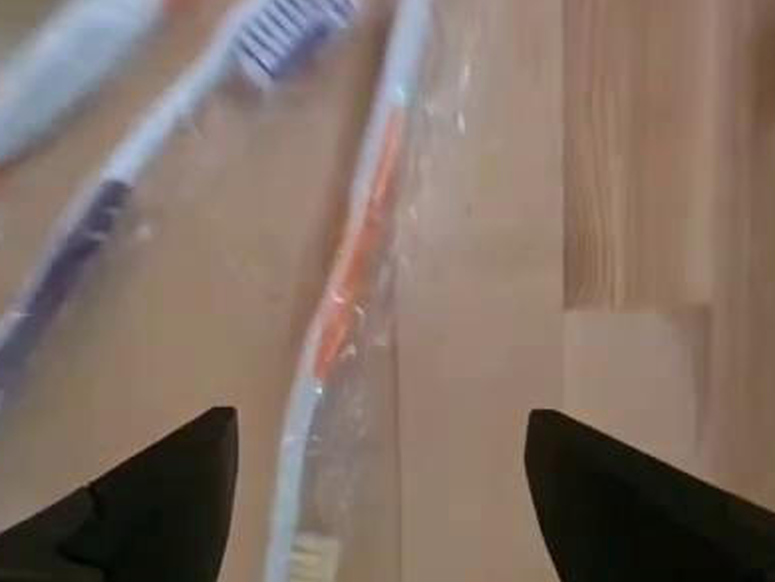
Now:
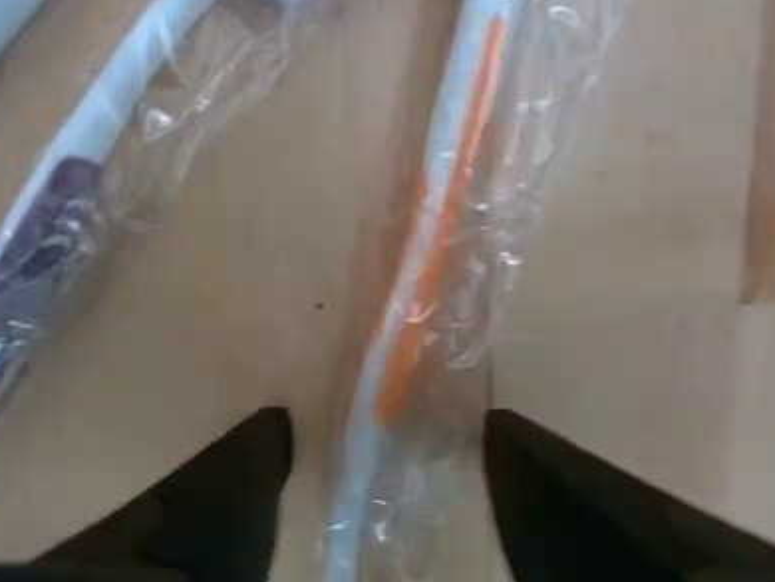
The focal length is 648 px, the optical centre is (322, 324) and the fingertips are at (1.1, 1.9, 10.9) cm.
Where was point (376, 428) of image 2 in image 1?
[315, 381]
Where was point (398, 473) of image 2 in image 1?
[330, 420]
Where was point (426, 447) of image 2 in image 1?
[350, 402]
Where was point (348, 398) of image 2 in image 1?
[296, 360]
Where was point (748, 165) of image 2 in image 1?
[561, 208]
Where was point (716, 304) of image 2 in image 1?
[546, 311]
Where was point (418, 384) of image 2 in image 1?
[345, 348]
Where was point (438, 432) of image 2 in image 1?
[358, 392]
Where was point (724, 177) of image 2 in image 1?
[547, 216]
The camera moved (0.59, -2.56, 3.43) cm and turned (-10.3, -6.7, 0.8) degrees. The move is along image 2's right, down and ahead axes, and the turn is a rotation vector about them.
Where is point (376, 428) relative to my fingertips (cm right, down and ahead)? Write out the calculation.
Match in image 1: (315, 381)
Lens distortion: small
Corrected for the turn = (315, 381) rotated by (10.3, 6.7, -0.8) degrees = (391, 264)
Disparity in y = 264 − 428 = -164 px
Pixels from centre = 264 − 324 = -60 px
Depth = (focal length × move down − pixels from centre × move ahead) ÷ disparity = (648 × (-2.56) − (-60) × 3.43) ÷ (-164) = (-1658.88 − (-205.8)) ÷ (-164) = -1453.08 ÷ (-164) = 8.9 cm
Right of the camera = (x − centre x) × depth ÷ focal length = (376 − 322) × 8.9 ÷ 648 = 0.7 cm
Down from the camera = (y − centre y) × depth ÷ focal length = (428 − 324) × 8.9 ÷ 648 = 1.4 cm
From the fingertips = (right, down, depth) − fingertips = (0.7, 1.4, 8.9) − (1.1, 1.9, 10.9) = (-0.4, -0.5, -2.0) cm
Would the fingertips close on that exact spot? maybe
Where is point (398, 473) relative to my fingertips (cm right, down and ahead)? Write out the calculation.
Match in image 1: (330, 420)
Lens distortion: small
Corrected for the turn = (330, 420) rotated by (10.3, 6.7, -0.8) degrees = (406, 302)
Disparity in y = 302 − 473 = -171 px
Pixels from centre = 302 − 324 = -22 px
Depth = (focal length × move down − pixels from centre × move ahead) ÷ disparity = (648 × (-2.56) − (-22) × 3.43) ÷ (-171) = (-1658.88 − (-75.46)) ÷ (-171) = -1583.42 ÷ (-171) = 9.3 cm
Right of the camera = (x − centre x) × depth ÷ focal length = (398 − 322) × 9.3 ÷ 648 = 1.1 cm
Down from the camera = (y − centre y) × depth ÷ focal length = (473 − 324) × 9.3 ÷ 648 = 2.1 cm
From the fingertips = (right, down, depth) − fingertips = (1.1, 2.1, 9.3) − (1.1, 1.9, 10.9) = (0.0, 0.2, -1.6) cm
Would the fingertips close on that exact spot? yes
